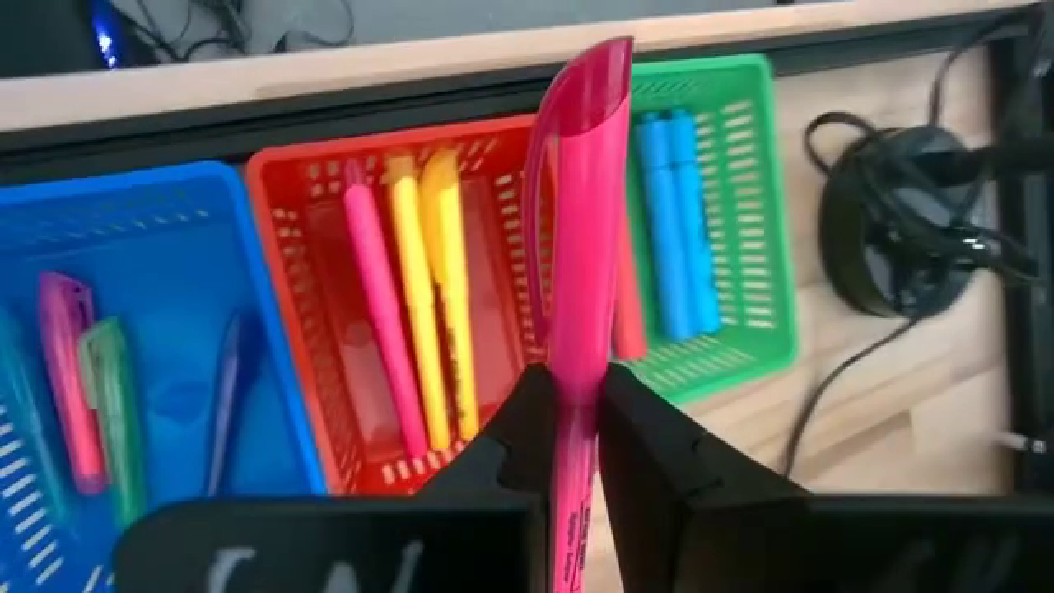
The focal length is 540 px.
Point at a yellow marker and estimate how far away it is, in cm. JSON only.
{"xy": [401, 163], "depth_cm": 20.0}
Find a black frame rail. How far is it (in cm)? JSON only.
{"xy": [221, 132], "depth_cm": 20.9}
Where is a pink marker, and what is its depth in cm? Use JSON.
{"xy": [583, 114], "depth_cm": 8.3}
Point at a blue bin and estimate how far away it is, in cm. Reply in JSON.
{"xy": [144, 231], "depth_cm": 20.5}
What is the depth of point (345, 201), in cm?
20.1
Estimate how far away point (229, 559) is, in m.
0.036
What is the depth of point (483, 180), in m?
0.256
